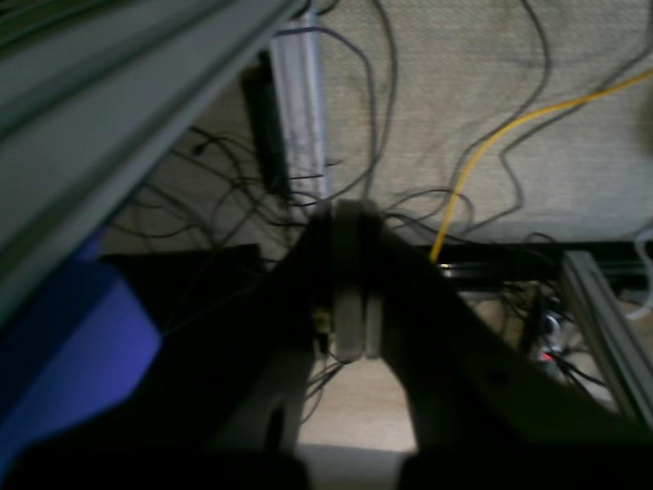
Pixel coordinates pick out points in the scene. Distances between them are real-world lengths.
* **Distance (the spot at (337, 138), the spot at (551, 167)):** 35.8 centimeters.
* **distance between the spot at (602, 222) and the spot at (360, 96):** 49.6 centimeters.
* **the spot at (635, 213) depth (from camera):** 62.2 centimeters.
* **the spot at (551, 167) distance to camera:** 58.9 centimeters.
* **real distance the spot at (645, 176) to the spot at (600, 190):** 7.0 centimeters.
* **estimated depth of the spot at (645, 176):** 57.7 centimeters.
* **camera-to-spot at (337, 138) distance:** 60.8 centimeters.
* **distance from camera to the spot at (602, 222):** 64.3 centimeters.
